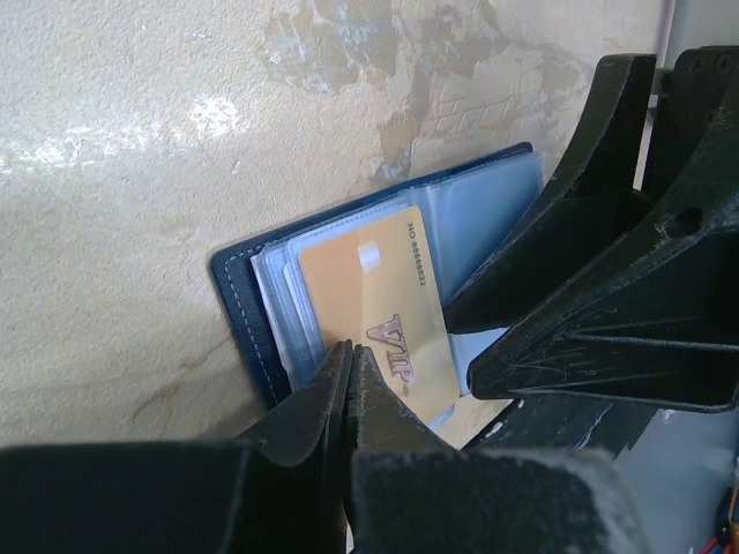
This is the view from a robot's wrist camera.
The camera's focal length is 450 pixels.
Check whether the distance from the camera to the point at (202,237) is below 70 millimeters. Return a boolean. false
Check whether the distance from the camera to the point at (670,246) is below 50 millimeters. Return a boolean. false
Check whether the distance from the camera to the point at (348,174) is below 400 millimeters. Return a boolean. true
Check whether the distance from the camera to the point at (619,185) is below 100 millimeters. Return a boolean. false
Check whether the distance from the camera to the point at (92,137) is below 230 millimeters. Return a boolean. true
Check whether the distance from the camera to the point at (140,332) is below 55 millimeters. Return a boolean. false
